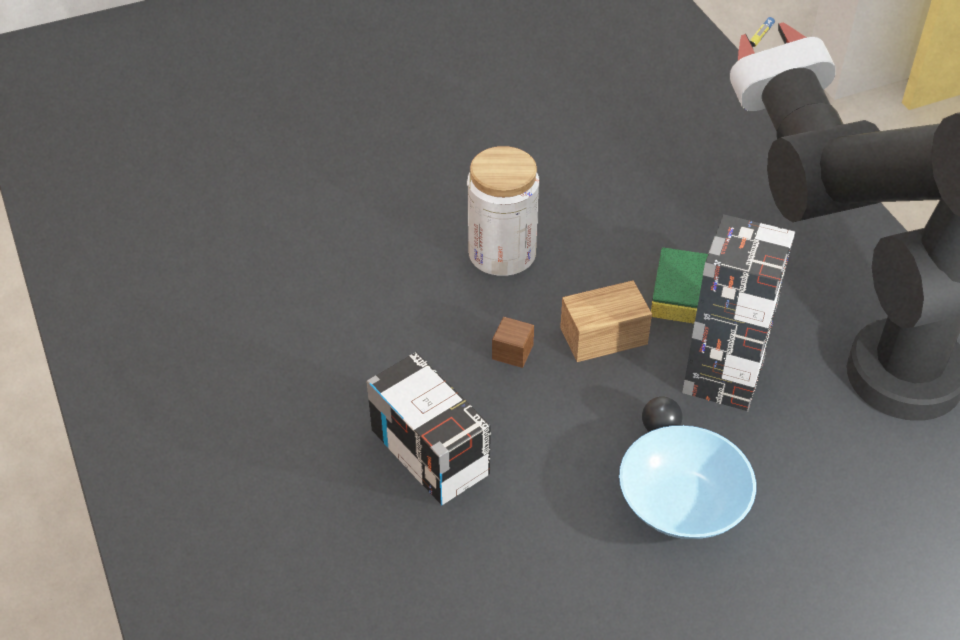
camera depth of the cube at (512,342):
1.45 metres
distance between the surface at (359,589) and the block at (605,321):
0.40 metres
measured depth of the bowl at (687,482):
1.37 metres
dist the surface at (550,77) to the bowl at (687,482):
0.69 metres
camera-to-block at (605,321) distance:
1.45 metres
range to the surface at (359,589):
1.29 metres
